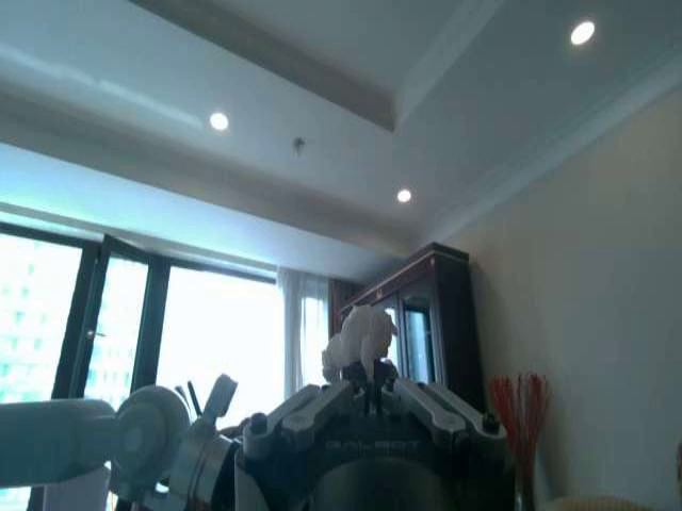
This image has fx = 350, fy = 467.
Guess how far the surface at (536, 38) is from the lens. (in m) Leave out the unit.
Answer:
1.95
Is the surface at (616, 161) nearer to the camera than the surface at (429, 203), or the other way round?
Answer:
surface at (616, 161)
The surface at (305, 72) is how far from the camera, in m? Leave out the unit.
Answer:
2.20
